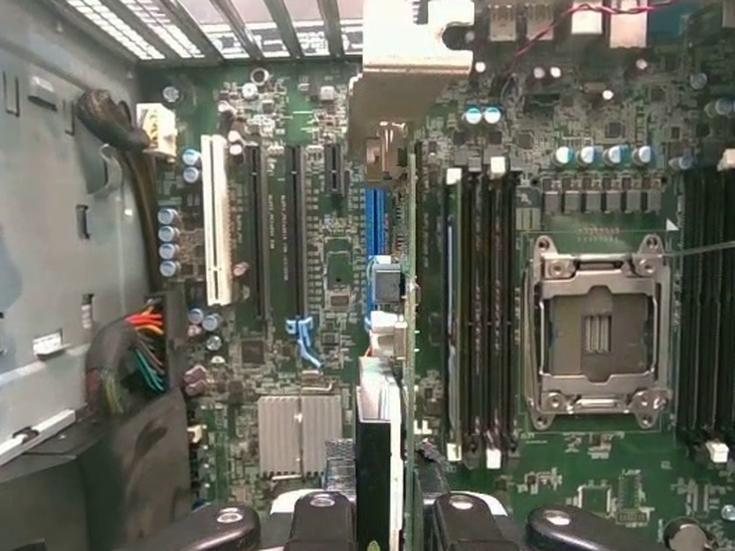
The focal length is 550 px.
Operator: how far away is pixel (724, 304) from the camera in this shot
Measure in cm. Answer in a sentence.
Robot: It's about 28cm away.
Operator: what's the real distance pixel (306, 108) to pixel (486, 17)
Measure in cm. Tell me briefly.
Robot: About 10cm, straight-line.
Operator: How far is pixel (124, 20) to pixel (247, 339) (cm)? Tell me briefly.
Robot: roughly 16cm
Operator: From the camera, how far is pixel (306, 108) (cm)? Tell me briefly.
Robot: Roughly 29cm.
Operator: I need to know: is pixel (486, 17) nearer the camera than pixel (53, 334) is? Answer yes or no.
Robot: No
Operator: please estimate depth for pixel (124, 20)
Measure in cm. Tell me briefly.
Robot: Roughly 22cm.
